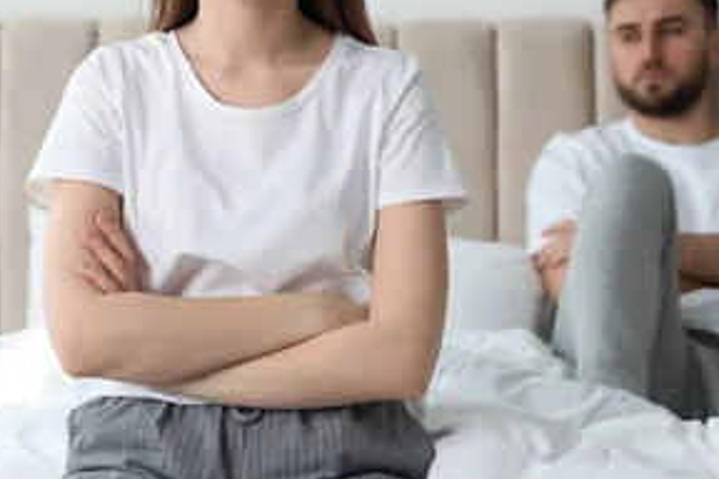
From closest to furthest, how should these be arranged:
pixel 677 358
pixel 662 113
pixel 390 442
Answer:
pixel 390 442 → pixel 677 358 → pixel 662 113

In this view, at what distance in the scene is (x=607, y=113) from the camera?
2.97m

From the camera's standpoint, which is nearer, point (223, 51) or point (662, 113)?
point (223, 51)

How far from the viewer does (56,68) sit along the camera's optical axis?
2.98 m

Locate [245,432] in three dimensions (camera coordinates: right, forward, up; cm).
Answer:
(-10, 157, -18)

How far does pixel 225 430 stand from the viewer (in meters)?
1.58

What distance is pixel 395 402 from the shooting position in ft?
5.42

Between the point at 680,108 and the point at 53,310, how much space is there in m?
1.48

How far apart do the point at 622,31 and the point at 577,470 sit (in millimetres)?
1408

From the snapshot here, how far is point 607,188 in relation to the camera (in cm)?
229

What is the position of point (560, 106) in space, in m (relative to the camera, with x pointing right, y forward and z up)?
(0.36, 2.97, 0.24)

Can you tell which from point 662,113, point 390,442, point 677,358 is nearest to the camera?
point 390,442

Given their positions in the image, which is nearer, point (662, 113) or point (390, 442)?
point (390, 442)

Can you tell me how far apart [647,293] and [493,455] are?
66cm

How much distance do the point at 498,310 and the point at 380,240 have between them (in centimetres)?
98

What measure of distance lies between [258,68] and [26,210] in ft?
4.39

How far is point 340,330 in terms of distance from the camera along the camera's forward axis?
62.4 inches

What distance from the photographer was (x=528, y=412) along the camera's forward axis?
6.04ft

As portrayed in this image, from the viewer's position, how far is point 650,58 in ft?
9.22

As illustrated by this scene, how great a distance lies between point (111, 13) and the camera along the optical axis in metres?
3.17

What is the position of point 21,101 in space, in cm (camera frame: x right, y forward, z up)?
(-59, 298, 24)

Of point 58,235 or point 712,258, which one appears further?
point 712,258

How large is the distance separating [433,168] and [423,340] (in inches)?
7.0
